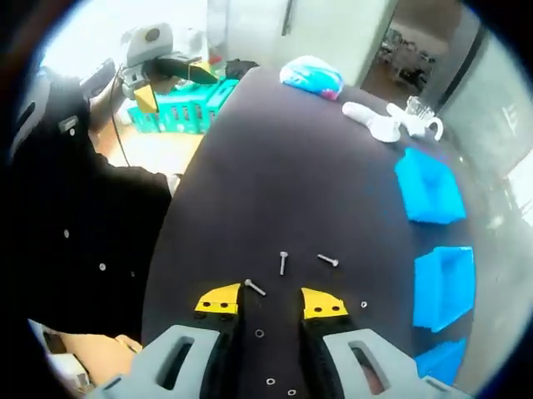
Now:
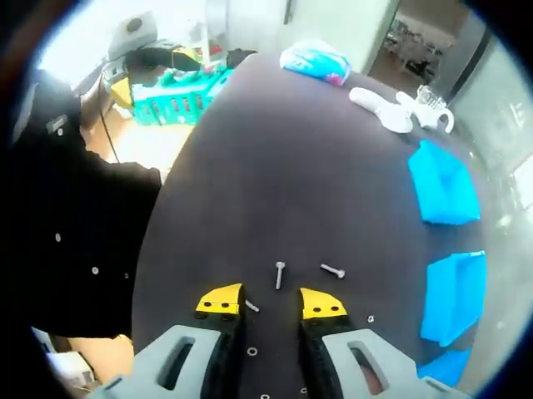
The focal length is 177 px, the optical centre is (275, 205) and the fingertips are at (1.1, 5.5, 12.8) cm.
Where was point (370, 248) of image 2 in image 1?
[361, 243]
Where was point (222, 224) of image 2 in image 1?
[231, 223]
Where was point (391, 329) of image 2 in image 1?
[386, 319]
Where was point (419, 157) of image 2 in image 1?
[404, 164]
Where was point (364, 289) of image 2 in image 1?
[357, 280]
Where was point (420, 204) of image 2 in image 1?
[405, 205]
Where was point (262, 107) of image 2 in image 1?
[265, 121]
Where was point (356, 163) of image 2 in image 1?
[349, 170]
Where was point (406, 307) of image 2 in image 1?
[398, 299]
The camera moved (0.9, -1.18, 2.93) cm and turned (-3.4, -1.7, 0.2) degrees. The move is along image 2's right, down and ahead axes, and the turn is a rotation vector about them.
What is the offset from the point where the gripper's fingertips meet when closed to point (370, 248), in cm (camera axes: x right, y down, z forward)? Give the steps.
Same point in image 1: (361, 243)
Lens distortion: noticeable, but triangulation still works here
Corrected for the turn = (361, 243) rotated by (3.4, 1.7, -0.2) degrees = (367, 232)
Disparity in y = 232 - 248 = -16 px
Pixels from centre = 232 - 205 = 27 px
Depth = (focal length * move down - pixels from centre * move ahead) / disparity = (177 * (-1.18) - 27 * 2.93) / (-16) = (-208.86 - 79.11) / (-16) = -287.97 / (-16) = 18.0 cm
Right of the camera ≈ 10.9 cm
Down from the camera ≈ 5.0 cm
Offset = (right, down, depth) - fingertips = (10.9, 5.0, 18.0) - (1.1, 5.5, 12.8) = (9.8, -0.5, 5.2) cm
Is that point where the fingertips would close? no
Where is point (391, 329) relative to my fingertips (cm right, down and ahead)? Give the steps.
Same point in image 1: (386, 319)
Lens distortion: too large to triangulate
Depth by eye ≈ 13.6 cm
Right of the camera ≈ 13.8 cm
Down from the camera ≈ 14.8 cm
Offset = (right, down, depth) - fingertips = (13.8, 14.8, 13.6) - (1.1, 5.5, 12.8) = (12.7, 9.3, 0.8) cm
Is that point where the fingertips would close? no
